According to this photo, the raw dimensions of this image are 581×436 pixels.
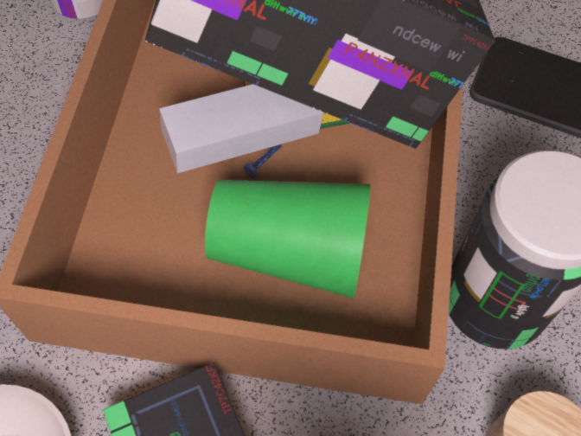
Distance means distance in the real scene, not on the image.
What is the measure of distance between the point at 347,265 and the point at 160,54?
0.864 ft

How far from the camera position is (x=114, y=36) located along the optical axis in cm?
55.5

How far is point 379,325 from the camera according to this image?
0.507 m

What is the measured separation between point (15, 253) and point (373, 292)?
0.232 meters

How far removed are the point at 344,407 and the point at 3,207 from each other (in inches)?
11.08

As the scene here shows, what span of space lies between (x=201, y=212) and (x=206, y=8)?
154mm

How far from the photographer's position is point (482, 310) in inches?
18.20

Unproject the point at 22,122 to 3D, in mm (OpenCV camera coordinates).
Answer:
(-206, -74, 586)

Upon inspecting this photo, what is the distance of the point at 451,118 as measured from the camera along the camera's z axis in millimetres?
500

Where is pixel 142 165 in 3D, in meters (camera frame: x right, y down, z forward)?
(-0.110, -0.039, 0.565)

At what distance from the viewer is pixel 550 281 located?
1.319ft

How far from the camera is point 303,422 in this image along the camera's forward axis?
0.478m

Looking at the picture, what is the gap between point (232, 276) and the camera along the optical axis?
523 millimetres

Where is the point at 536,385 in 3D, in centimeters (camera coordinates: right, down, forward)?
(15.9, 10.8, 49.2)

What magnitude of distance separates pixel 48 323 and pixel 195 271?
10.6 cm

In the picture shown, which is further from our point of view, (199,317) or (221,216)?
(221,216)

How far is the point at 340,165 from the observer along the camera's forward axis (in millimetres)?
567

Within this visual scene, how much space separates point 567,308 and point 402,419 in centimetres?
14.0

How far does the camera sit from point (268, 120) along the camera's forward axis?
507mm
